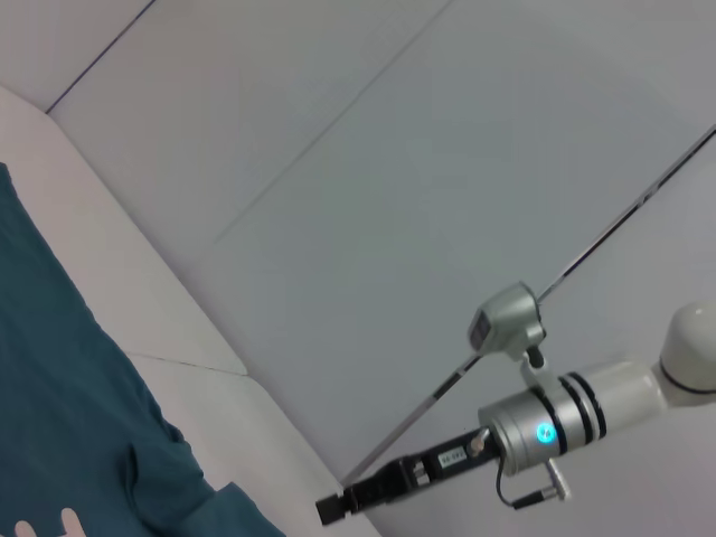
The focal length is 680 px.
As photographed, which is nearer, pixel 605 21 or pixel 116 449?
pixel 116 449

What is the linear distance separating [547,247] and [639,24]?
309mm

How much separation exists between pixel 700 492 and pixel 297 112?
2.331 feet

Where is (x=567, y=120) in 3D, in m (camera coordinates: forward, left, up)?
(0.882, -0.279, 0.197)

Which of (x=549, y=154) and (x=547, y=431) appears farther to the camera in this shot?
(x=549, y=154)

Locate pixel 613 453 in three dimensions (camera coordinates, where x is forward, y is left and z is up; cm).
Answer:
(80.2, -30.6, -21.0)

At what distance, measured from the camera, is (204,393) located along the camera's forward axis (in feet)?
2.425

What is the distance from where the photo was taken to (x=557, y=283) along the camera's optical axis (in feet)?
2.807

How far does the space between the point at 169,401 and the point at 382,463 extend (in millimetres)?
330

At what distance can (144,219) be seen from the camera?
3.434ft

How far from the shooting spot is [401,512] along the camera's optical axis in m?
0.857

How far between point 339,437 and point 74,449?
0.470 metres

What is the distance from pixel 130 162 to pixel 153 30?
0.707ft

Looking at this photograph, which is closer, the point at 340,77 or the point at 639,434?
the point at 639,434

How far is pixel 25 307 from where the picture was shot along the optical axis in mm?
573

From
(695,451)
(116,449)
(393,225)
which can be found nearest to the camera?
(116,449)

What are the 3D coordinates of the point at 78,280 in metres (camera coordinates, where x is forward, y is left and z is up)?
(0.708, 0.280, -0.007)

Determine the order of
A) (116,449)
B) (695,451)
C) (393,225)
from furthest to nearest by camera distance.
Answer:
1. (393,225)
2. (695,451)
3. (116,449)

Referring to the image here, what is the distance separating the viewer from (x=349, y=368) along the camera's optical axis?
2.986 ft

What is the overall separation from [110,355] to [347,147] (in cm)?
47.9

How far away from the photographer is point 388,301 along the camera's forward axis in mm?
911

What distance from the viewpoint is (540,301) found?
0.857 m

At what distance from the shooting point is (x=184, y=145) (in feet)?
3.434
